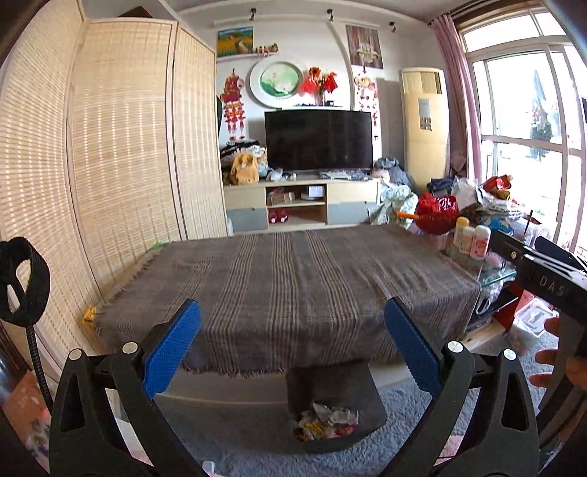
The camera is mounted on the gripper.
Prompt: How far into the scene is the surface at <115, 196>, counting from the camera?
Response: about 662 mm

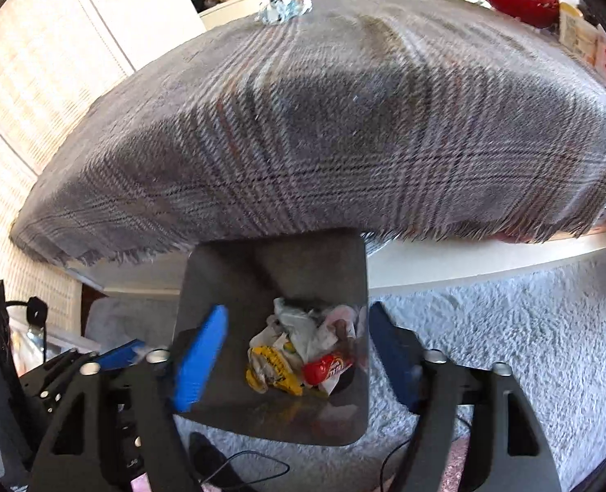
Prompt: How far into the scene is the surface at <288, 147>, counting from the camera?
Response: about 133 mm

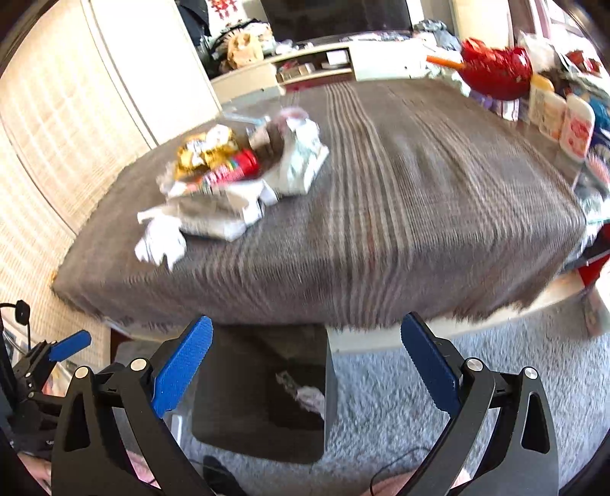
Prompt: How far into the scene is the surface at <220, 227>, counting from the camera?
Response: about 193 mm

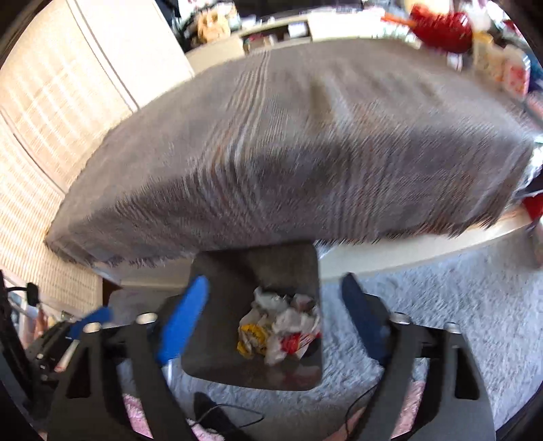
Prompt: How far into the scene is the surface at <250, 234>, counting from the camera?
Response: about 241 mm

